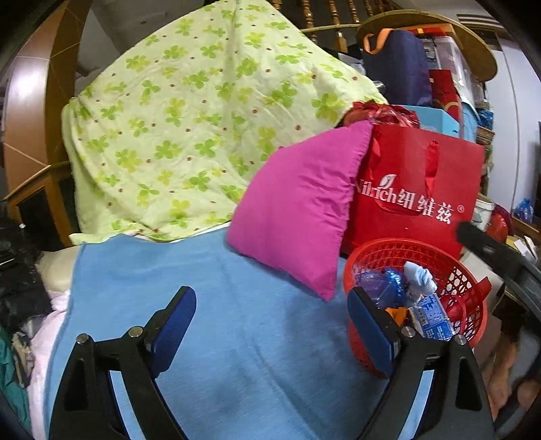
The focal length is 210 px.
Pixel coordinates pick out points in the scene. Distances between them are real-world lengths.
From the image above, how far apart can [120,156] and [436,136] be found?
1.119m

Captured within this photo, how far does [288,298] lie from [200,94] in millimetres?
958

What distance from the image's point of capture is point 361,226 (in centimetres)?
44.9

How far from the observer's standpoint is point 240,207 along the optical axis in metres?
0.569

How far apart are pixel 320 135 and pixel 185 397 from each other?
587 millimetres

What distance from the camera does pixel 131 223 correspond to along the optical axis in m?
0.746

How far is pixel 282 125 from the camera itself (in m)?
0.680

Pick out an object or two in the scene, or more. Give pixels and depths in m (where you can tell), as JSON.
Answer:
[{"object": "red basket", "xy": [470, 288]}, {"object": "blue cloth", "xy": [210, 305], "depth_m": 0.402}]

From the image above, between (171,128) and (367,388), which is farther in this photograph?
(171,128)

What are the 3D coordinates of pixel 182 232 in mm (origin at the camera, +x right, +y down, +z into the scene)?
(-345, -1, 769)

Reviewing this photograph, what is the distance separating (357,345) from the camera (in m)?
0.249

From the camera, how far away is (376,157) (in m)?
0.382

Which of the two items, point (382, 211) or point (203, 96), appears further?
point (203, 96)

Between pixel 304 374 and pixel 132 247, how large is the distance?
0.613m

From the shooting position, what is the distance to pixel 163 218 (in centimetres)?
76.8

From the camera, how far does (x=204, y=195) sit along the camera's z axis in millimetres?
863

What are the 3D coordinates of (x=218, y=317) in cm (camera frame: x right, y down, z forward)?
(-10.0, 16.5, 36.9)

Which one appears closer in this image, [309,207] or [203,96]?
[309,207]
